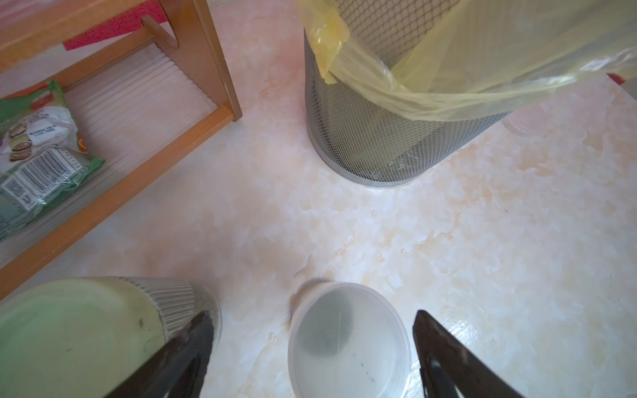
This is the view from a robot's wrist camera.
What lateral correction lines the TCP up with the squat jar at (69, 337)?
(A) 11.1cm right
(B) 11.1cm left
B

